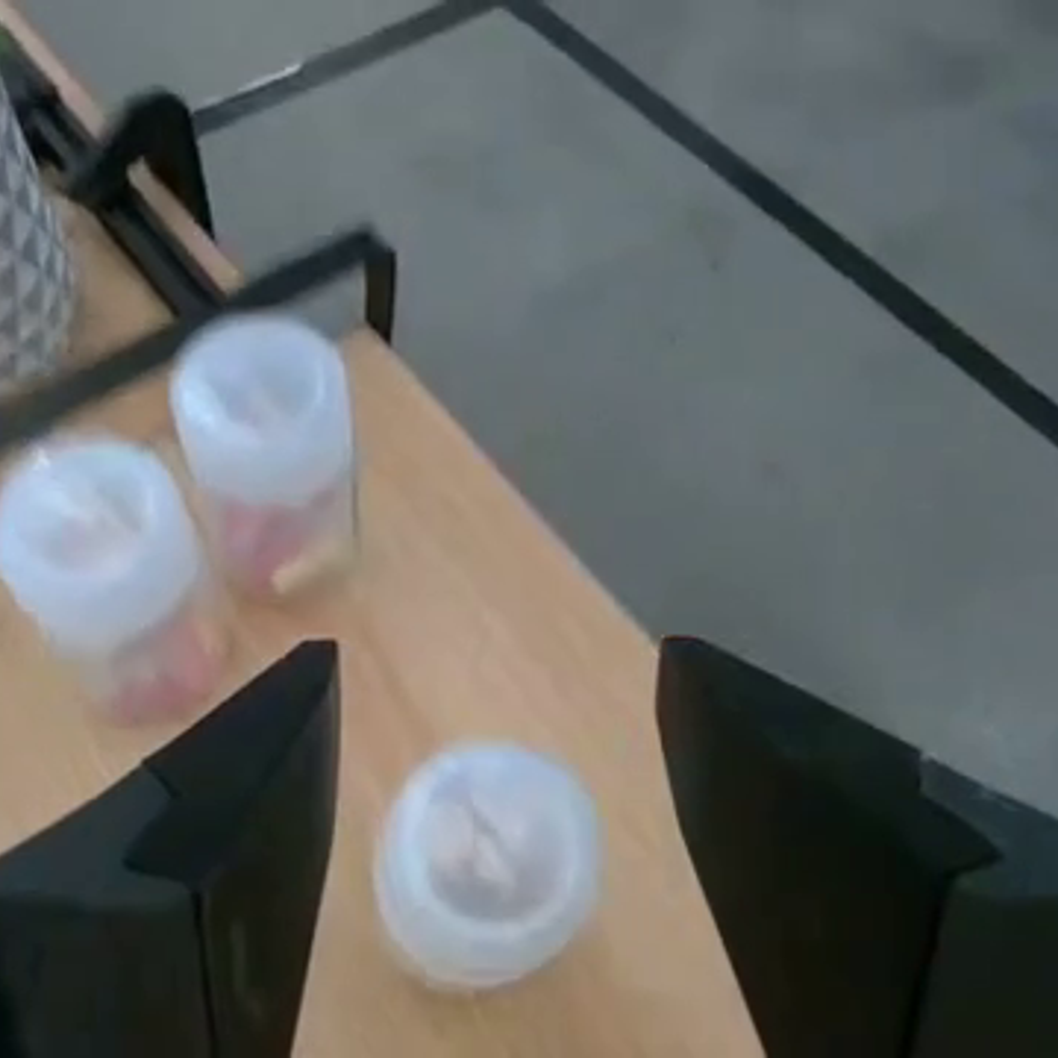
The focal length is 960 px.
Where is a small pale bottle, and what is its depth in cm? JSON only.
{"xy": [260, 380], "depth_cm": 17.2}
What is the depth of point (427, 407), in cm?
24.1
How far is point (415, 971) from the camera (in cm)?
18.1
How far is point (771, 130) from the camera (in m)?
1.69
